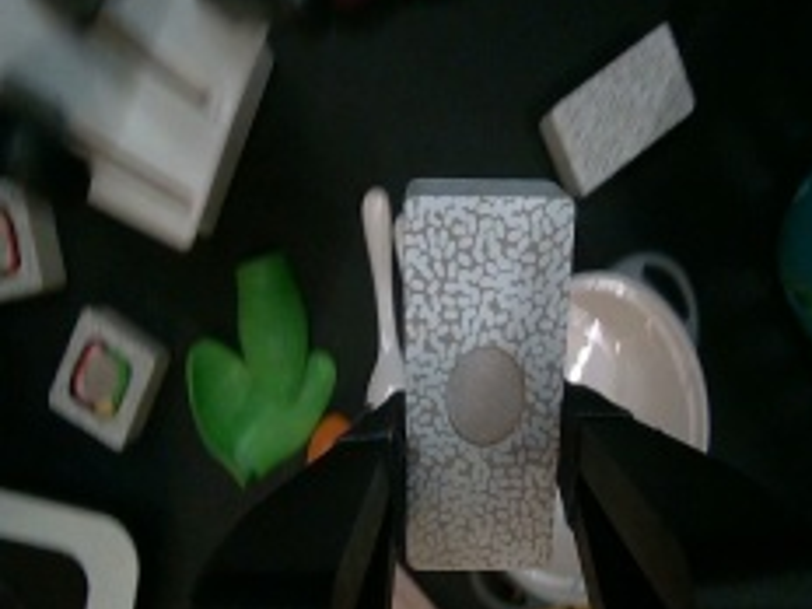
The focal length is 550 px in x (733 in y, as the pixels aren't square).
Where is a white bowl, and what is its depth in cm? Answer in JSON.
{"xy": [649, 355], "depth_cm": 28.6}
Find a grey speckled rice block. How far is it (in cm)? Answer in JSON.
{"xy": [477, 407], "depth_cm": 12.4}
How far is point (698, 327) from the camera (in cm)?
31.1
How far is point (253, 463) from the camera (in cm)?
28.5
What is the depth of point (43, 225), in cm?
26.6
